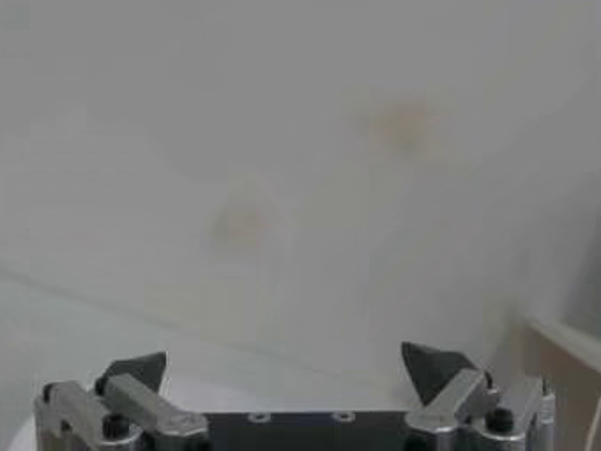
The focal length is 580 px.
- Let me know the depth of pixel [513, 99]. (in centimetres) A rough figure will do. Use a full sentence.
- The camera sees pixel [513, 99] at a depth of 72 centimetres.
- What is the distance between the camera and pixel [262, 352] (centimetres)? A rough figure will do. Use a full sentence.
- From the lens, pixel [262, 352] is about 72 centimetres away.
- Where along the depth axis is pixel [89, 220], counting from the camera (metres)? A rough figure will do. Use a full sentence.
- Along the camera's viewing axis, pixel [89, 220] is 0.67 metres out.
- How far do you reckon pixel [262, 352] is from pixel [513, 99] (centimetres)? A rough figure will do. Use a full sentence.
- In the real scene, pixel [262, 352] and pixel [513, 99] are separated by 43 centimetres, point to point.
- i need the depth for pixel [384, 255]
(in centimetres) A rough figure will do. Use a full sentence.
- The estimated depth of pixel [384, 255] from the camera is 73 centimetres.
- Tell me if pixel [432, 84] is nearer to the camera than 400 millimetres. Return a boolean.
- False
